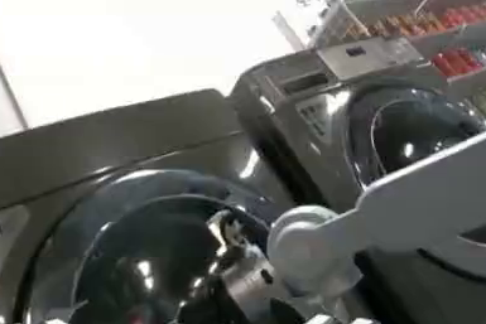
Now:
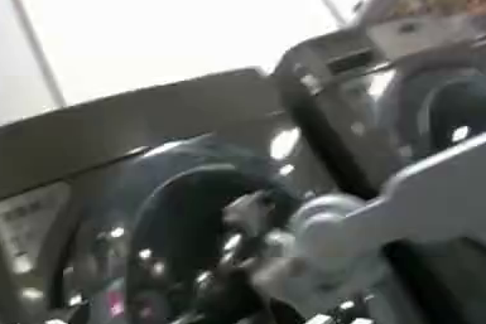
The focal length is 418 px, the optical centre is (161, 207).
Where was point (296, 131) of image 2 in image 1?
[253, 150]
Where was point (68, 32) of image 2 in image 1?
[32, 54]
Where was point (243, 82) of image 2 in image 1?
[204, 102]
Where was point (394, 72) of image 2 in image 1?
[345, 92]
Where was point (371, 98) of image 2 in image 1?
[324, 117]
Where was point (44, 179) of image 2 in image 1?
[5, 202]
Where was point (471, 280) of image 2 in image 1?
[423, 288]
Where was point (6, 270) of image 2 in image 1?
out of view
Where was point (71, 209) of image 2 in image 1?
[32, 232]
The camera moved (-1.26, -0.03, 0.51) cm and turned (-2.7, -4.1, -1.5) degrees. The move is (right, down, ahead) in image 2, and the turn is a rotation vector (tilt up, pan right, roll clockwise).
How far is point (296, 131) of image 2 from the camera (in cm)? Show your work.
Match in image 1: (253, 150)
Lens distortion: small
Without the rotation = (253, 150) rotated by (2.7, 4.1, 1.5) degrees = (288, 131)
Shift in x = 288 − 296 = -8 px, too small to triangulate
Depth ≈ 88.3 cm
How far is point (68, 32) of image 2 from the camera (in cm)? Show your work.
Match in image 1: (32, 54)
Lens distortion: small
Without the rotation = (32, 54) rotated by (2.7, 4.1, 1.5) degrees = (66, 31)
Shift in x = 66 − 68 = -2 px, too small to triangulate
Depth ≈ 216.3 cm
